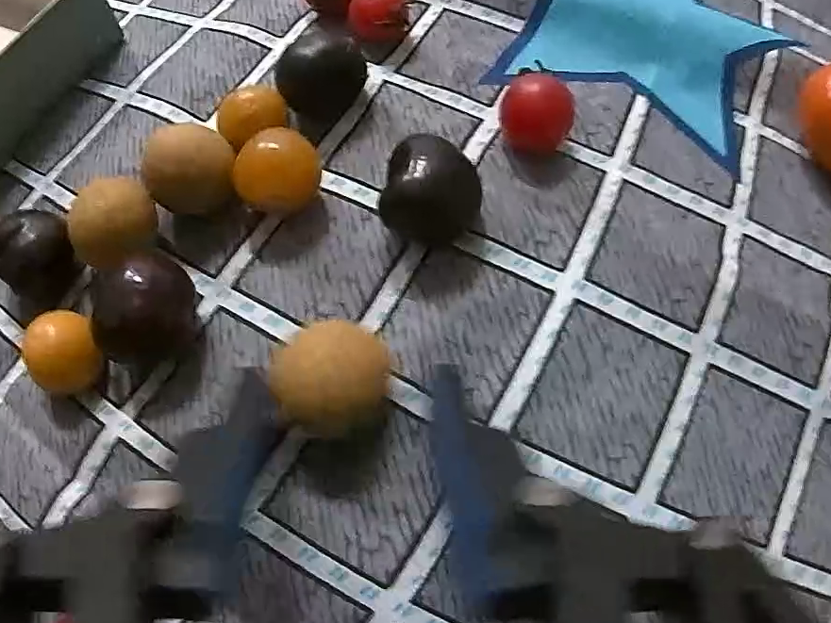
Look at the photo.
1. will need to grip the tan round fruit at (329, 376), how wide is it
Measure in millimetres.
The real-world width of the tan round fruit at (329, 376) is close to 26 mm.
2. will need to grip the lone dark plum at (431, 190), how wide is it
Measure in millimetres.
The real-world width of the lone dark plum at (431, 190) is close to 24 mm.
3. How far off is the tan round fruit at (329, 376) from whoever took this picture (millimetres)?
The camera is separated from the tan round fruit at (329, 376) by 111 mm.
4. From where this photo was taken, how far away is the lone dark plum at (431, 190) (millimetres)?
The distance between the lens and the lone dark plum at (431, 190) is 134 mm.
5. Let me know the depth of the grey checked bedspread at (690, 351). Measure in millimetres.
In this image, the depth of the grey checked bedspread at (690, 351) is roughly 122 mm.
